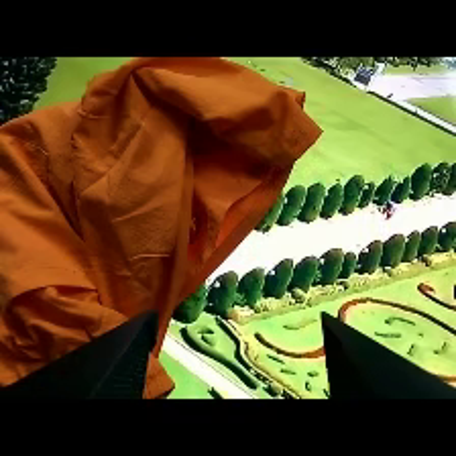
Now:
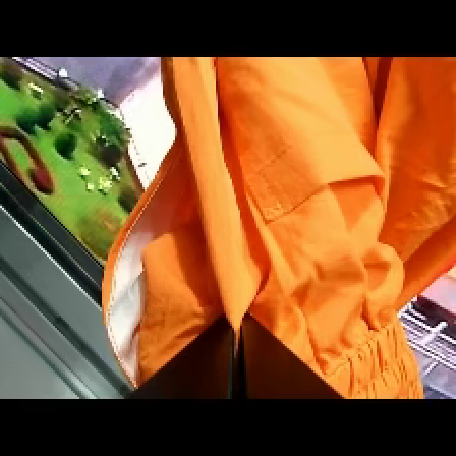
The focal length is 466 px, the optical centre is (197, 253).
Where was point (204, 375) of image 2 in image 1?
on the gripper
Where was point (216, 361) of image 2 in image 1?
on the gripper
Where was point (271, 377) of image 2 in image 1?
on the gripper
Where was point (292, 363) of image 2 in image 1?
on the gripper
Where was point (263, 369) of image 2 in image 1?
on the gripper
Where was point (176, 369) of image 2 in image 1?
on the gripper
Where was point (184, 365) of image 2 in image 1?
on the gripper
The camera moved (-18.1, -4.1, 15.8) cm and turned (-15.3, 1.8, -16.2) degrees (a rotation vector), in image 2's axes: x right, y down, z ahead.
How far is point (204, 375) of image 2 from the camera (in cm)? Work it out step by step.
Same point in image 1: it moves with the camera, so can't triangulate
Estimated depth: about 11.4 cm
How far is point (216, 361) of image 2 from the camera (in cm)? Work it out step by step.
Same point in image 1: it moves with the camera, so can't triangulate
Estimated depth: about 12.3 cm
